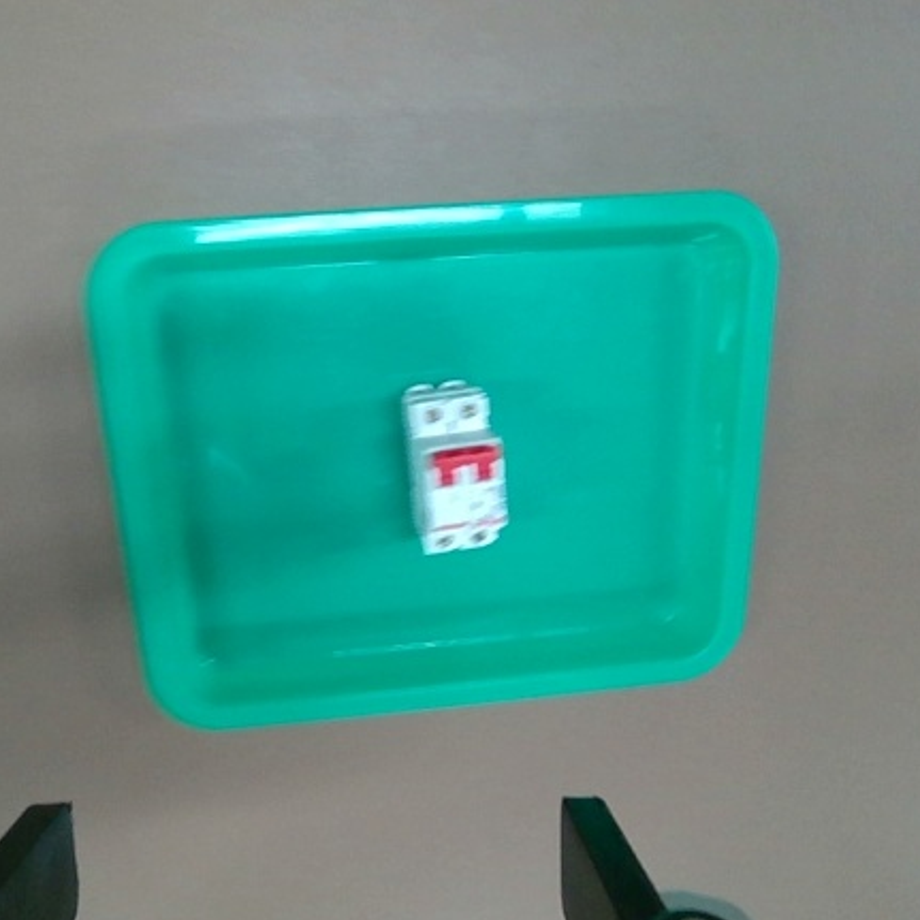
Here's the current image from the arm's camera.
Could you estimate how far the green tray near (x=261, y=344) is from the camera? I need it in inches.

About 16.4 inches

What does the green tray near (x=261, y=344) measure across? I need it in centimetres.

About 33.2 centimetres

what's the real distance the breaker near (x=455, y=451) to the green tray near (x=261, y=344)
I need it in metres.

About 0.117 metres

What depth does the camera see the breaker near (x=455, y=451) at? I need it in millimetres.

About 373 millimetres

